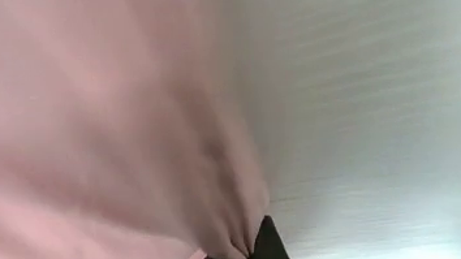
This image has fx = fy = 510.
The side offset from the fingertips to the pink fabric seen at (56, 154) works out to 6.5 centimeters left.
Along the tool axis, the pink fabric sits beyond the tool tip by 2.7 centimeters.
